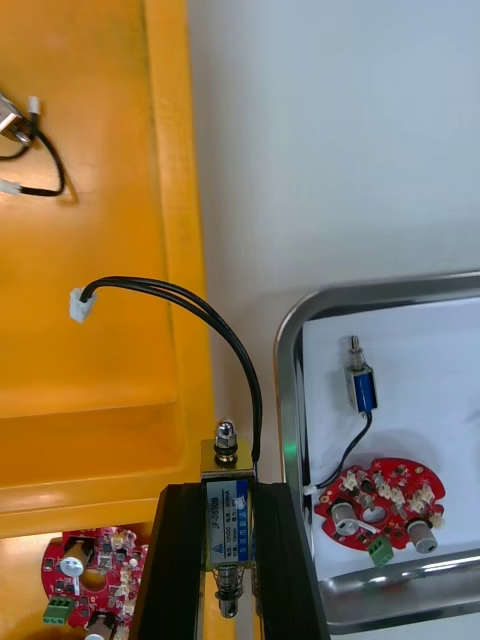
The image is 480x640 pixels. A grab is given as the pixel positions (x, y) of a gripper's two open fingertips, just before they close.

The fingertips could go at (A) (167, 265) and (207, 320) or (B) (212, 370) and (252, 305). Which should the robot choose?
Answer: B

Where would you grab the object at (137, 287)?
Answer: [[172, 323], [203, 263]]

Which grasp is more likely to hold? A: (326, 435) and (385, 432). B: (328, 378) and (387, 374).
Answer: B

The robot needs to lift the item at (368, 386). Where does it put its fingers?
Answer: [[330, 376], [383, 366]]

